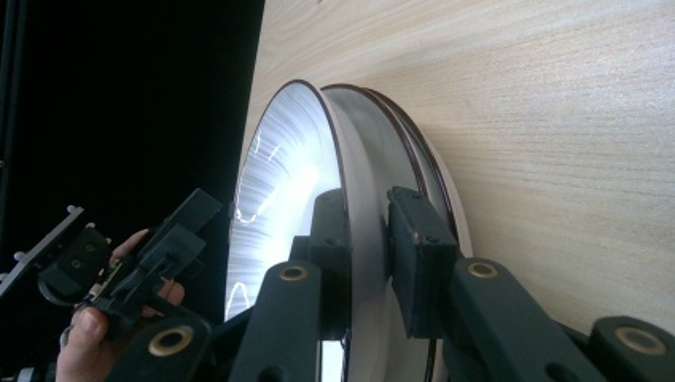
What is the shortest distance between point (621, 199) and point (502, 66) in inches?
2.47

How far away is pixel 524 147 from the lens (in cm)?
11.8

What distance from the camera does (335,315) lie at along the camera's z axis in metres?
0.076

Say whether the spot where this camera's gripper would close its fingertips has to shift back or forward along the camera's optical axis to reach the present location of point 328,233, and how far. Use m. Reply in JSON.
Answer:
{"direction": "back", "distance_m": 0.033}

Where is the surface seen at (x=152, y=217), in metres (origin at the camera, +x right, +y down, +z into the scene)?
(-0.581, 0.084, 1.084)

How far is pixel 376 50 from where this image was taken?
205 millimetres

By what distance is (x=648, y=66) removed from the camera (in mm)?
91

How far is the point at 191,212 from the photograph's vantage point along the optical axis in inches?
10.94

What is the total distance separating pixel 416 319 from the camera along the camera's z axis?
78 millimetres

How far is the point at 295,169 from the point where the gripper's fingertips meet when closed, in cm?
11.0

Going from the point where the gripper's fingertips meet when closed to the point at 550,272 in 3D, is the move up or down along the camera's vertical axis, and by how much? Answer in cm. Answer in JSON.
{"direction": "down", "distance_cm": 1.9}

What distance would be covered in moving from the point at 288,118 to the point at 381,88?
0.055 meters

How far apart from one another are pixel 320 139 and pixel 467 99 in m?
0.080

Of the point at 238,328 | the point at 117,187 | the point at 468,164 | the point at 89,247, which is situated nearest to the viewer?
the point at 238,328

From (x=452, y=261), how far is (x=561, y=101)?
0.073 metres

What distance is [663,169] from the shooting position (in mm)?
86

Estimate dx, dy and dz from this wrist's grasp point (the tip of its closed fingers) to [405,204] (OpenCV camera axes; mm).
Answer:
(9, -3, -24)

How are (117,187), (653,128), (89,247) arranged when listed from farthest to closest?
(117,187) → (89,247) → (653,128)

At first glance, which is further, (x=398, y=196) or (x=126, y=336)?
(x=126, y=336)

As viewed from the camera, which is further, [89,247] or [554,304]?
[89,247]

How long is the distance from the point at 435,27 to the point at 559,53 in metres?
0.066

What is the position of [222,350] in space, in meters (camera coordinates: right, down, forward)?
(-0.021, 0.029, 0.062)

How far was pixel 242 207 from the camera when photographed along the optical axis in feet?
0.790

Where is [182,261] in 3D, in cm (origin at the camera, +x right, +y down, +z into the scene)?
(-10.6, 4.9, 23.6)

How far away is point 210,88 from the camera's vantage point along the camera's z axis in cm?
112.6

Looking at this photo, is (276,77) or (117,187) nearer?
(276,77)

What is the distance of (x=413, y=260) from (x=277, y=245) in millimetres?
161
